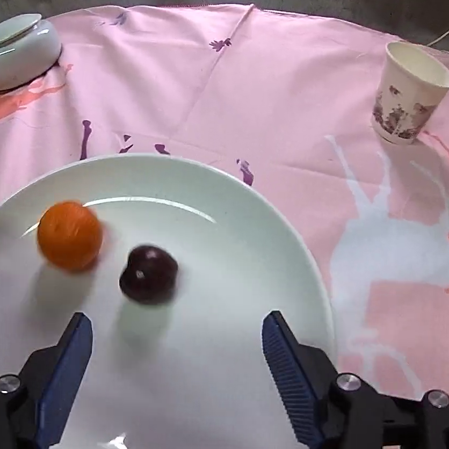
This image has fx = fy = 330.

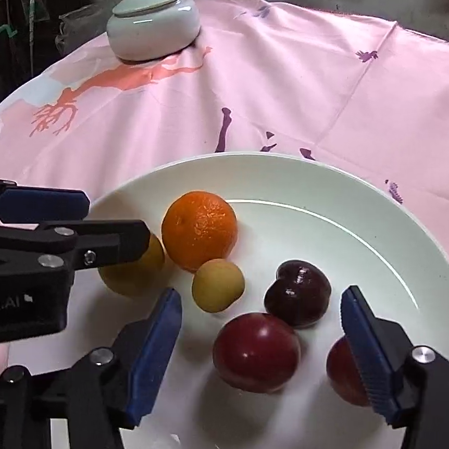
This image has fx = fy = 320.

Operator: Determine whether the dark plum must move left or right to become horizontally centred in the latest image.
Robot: Left.
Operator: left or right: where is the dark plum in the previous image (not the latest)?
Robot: Left.
